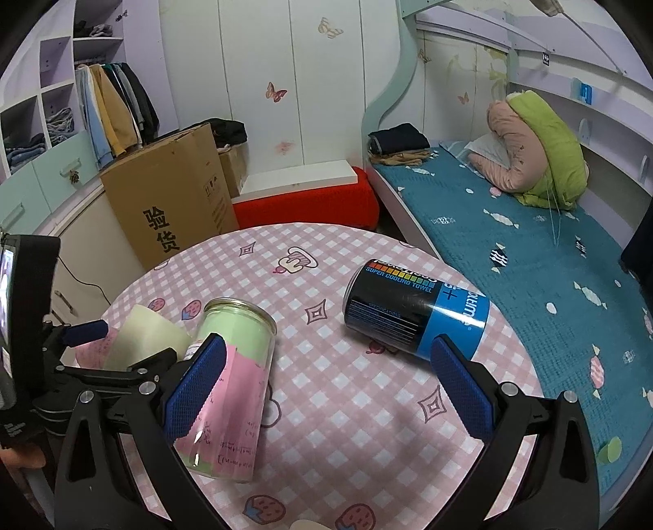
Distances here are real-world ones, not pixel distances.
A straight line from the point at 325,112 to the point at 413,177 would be 0.66 m long.
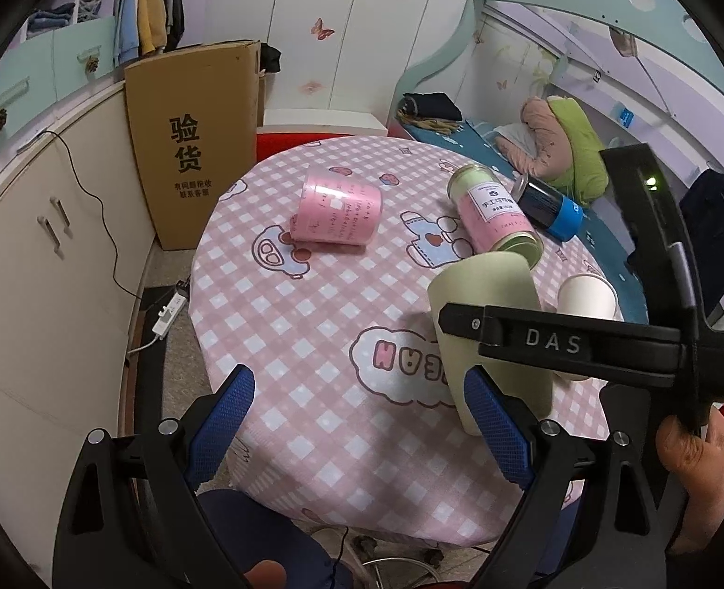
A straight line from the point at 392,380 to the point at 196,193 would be 1.06 m long.
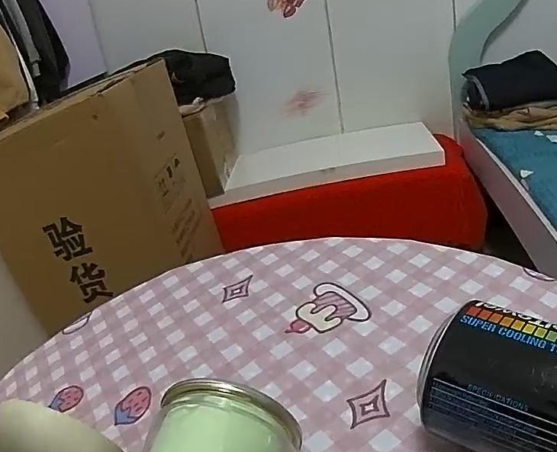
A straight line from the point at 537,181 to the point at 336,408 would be 0.94 m long.
